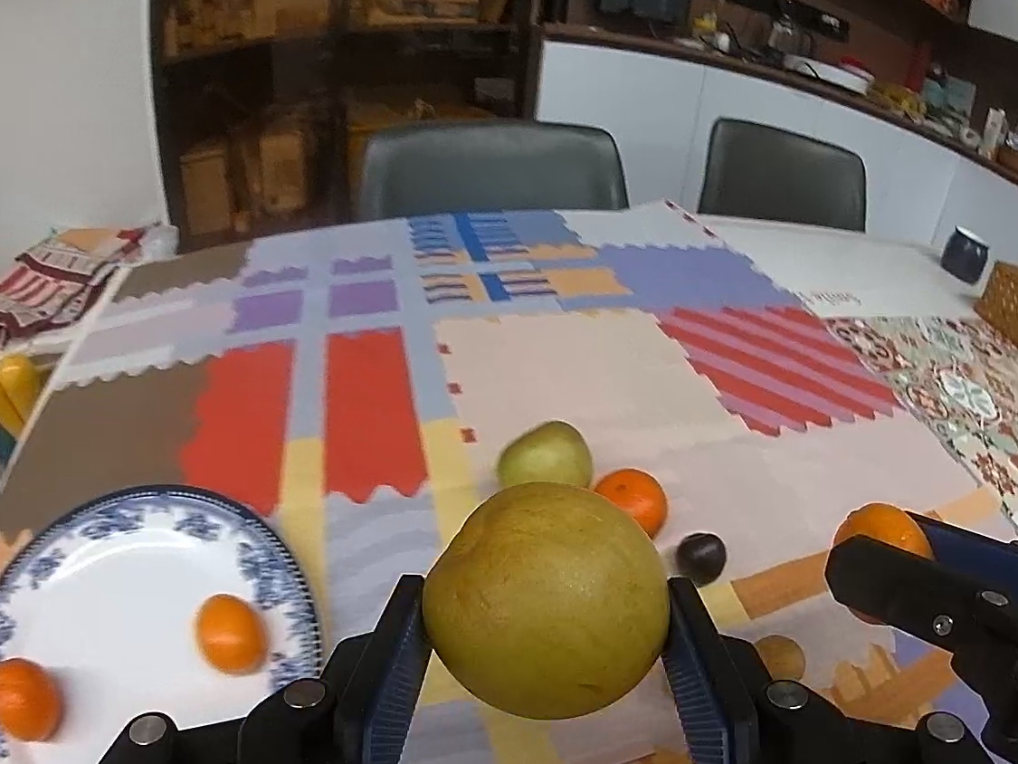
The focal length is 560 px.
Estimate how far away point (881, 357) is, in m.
0.494
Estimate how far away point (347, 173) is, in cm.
109.6
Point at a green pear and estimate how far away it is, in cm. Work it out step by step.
Pixel: (548, 451)
Edge pixels: (501, 454), (590, 453)
Size in the image = √((590 − 501)² + (454 − 453)²) = 89 px
Actual size ≈ 4.5 cm
Distance = focal length × actual size / size in the image = 560 × 4.5 / 89 = 28.3 cm
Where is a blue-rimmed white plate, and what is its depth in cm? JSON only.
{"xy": [100, 602], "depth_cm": 21.5}
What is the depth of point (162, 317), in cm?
42.8
